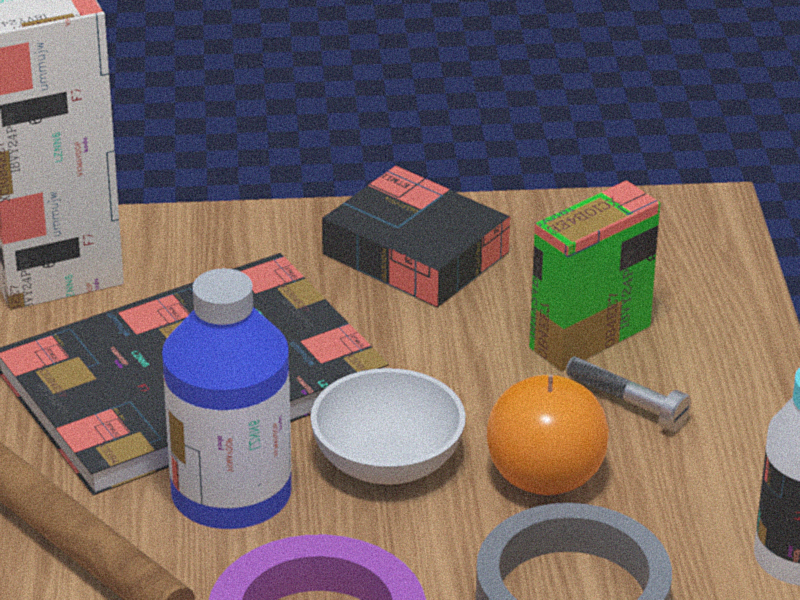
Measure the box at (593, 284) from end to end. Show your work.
Actual size ≈ 9.6 cm
Endpoints: (590, 356), (598, 194)
Size in the image = √((598 − 590)² + (356 − 194)²) = 162 px
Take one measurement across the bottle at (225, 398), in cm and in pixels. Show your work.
Actual size ≈ 6.4 cm
Endpoints: (165, 402), (289, 395)
Size in the image = √((289 − 165)² + (402 − 395)²) = 124 px
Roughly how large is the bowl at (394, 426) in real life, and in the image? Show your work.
Actual size ≈ 8.1 cm
Endpoints: (312, 426), (463, 426)
Size in the image = 463 − 312 = 151 px
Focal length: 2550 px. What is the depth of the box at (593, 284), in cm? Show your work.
Distance from the camera = focal length × actual size / size in the image = 2550 × 9.6 / 162 = 151.1 cm
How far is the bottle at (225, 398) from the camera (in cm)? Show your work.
Distance from the camera = focal length × actual size / size in the image = 2550 × 6.4 / 124 = 131.6 cm
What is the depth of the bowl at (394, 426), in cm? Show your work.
Distance from the camera = focal length × actual size / size in the image = 2550 × 8.1 / 151 = 136.8 cm
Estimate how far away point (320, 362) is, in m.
1.431
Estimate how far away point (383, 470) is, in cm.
134.1
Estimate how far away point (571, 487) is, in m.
1.347
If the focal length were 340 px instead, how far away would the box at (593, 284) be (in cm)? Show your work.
Distance from the camera = focal length × actual size / size in the image = 340 × 9.6 / 162 = 20.1 cm
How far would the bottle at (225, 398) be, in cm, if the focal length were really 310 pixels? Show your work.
Distance from the camera = focal length × actual size / size in the image = 310 × 6.4 / 124 = 16.0 cm
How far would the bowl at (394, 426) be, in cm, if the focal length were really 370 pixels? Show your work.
Distance from the camera = focal length × actual size / size in the image = 370 × 8.1 / 151 = 19.8 cm
